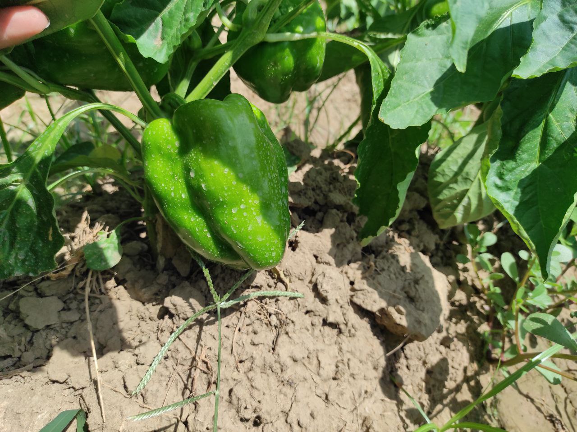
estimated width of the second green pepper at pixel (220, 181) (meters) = 0.07
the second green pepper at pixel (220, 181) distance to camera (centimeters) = 30
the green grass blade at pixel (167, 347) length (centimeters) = 7
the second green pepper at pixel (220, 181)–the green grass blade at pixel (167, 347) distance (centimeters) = 10
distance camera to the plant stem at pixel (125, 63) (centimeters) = 30
